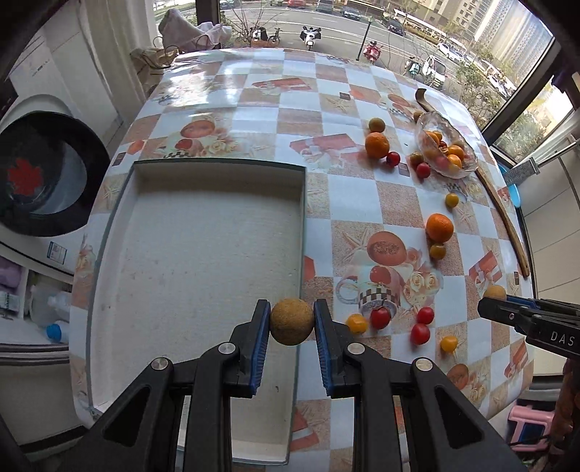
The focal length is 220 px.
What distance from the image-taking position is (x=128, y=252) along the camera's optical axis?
0.203 m

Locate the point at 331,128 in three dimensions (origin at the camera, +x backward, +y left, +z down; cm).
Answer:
(-29.3, -5.8, -17.6)

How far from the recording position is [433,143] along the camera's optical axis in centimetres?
24.9

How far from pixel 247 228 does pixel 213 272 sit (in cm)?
5.6

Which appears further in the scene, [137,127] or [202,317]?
[137,127]

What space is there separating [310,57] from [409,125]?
0.261 m

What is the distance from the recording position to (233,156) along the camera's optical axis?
258 millimetres

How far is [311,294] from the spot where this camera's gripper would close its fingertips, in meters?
0.088

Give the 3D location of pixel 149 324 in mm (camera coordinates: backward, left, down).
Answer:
(-182, 143, 76)

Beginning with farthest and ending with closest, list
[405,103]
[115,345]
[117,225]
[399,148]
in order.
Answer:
[405,103] → [399,148] → [117,225] → [115,345]

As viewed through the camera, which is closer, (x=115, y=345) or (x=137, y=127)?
(x=115, y=345)

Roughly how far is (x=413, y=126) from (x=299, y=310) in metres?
0.401

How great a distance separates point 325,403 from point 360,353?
0.159 m

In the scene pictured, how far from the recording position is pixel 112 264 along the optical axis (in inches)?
7.50

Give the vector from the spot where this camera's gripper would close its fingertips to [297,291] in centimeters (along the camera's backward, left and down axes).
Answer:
(-8.1, -0.5, 0.6)

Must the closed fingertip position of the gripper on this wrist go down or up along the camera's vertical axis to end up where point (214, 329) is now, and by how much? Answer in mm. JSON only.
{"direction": "down", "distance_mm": 41}

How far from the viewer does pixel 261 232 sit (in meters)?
0.227

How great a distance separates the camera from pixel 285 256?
0.222 metres

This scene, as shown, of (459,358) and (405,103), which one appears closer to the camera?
(459,358)

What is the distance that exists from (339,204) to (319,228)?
0.041 m

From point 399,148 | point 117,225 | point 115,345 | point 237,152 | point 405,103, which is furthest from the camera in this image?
point 405,103

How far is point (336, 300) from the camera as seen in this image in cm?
21.7

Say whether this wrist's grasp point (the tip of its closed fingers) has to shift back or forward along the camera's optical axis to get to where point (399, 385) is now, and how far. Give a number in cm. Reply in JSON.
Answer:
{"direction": "back", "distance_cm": 7.1}

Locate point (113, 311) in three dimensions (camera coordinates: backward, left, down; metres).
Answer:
(-0.179, 0.195, 0.069)

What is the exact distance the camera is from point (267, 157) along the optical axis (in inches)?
10.34

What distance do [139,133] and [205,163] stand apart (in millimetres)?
181

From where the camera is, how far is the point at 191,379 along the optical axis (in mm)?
62
